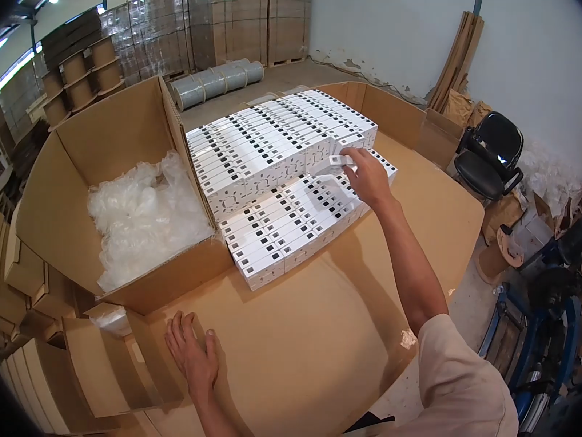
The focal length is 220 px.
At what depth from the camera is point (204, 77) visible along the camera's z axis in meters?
2.370

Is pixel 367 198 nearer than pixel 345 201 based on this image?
Yes

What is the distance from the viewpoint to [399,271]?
367mm

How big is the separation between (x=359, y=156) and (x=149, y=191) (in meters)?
0.478

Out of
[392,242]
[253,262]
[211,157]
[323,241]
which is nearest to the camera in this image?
[392,242]

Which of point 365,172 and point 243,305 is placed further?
point 243,305

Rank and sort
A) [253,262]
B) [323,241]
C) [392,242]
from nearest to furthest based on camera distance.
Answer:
[392,242] → [253,262] → [323,241]

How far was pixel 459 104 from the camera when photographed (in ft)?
6.068

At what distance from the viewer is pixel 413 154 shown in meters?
0.808

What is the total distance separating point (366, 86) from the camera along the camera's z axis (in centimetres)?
80.2

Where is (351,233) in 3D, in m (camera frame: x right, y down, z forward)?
(0.160, 0.041, 0.577)

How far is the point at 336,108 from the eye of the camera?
2.076 ft

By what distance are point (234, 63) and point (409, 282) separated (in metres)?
3.711

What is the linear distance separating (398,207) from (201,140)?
0.480m

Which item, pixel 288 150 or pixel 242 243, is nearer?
pixel 242 243

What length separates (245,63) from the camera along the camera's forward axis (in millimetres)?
2788

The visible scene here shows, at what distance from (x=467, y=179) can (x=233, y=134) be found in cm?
169.9

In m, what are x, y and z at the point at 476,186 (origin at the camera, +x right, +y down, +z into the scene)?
(1.443, -0.225, 1.287)

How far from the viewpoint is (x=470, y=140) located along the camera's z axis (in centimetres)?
139.6

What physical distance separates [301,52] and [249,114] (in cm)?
426.5

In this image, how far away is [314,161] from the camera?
562 millimetres

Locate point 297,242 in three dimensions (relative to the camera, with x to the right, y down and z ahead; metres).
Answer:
(0.013, 0.049, 0.462)

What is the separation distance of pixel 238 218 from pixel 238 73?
2.936m
